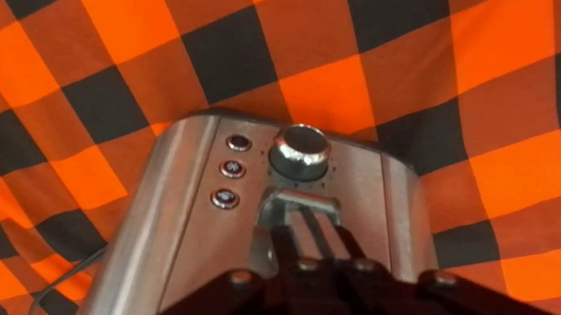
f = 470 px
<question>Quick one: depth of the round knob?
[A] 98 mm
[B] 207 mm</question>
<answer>[B]</answer>
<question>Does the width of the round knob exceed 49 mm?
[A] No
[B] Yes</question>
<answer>[A]</answer>
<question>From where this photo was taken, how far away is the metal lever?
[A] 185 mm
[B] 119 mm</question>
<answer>[A]</answer>
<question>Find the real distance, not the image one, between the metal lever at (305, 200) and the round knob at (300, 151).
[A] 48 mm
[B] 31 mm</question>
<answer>[B]</answer>
